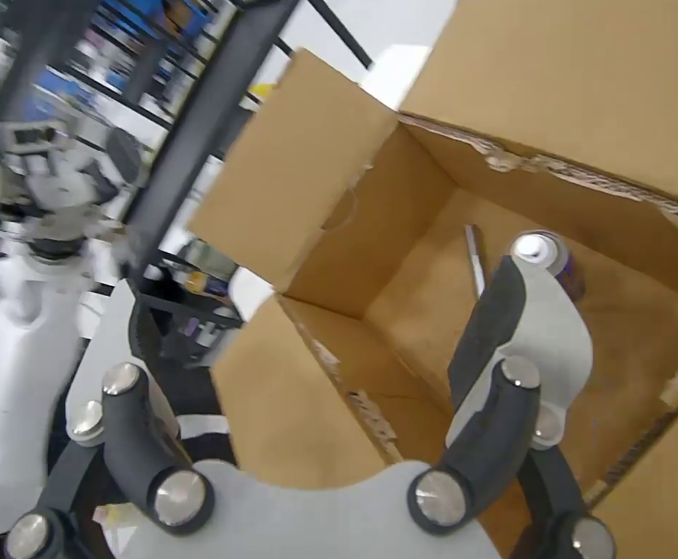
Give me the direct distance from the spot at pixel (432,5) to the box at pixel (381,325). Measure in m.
About 1.524 m.

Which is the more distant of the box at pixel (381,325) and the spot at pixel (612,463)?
The box at pixel (381,325), it's more distant.

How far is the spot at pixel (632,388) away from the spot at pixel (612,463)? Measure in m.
About 0.062 m.

